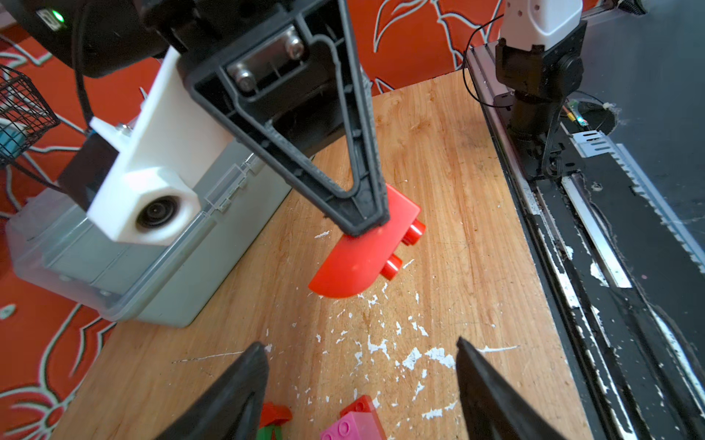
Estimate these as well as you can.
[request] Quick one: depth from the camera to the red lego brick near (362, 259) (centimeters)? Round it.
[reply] 10
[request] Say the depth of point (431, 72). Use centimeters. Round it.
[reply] 63
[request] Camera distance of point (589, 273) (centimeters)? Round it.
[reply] 26
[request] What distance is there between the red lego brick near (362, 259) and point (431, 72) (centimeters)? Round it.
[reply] 67
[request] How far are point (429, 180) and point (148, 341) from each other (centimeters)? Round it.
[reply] 54
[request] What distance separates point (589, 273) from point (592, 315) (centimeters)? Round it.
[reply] 4
